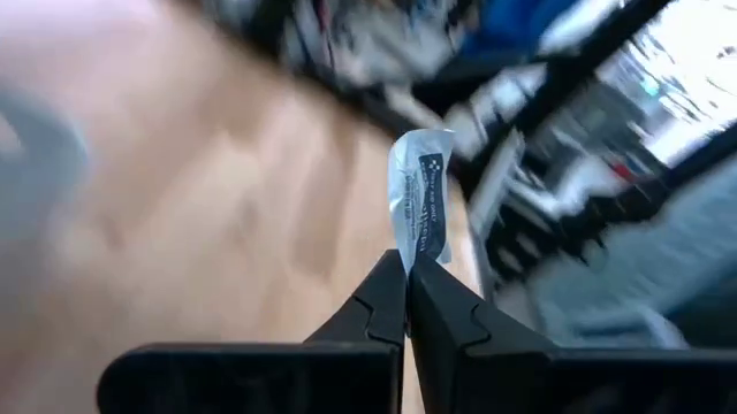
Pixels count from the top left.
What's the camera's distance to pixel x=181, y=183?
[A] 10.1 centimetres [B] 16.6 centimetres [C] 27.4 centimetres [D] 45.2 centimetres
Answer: [C] 27.4 centimetres
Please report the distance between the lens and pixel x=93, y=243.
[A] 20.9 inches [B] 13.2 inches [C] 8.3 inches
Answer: [C] 8.3 inches
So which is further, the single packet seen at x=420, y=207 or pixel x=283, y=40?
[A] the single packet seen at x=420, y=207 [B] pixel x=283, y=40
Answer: [B] pixel x=283, y=40
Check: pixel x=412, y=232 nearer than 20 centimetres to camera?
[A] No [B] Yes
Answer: [B] Yes
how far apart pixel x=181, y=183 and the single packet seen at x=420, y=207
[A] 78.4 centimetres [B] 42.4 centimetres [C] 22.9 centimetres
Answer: [C] 22.9 centimetres
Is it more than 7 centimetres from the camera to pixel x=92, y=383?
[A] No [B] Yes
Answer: [B] Yes
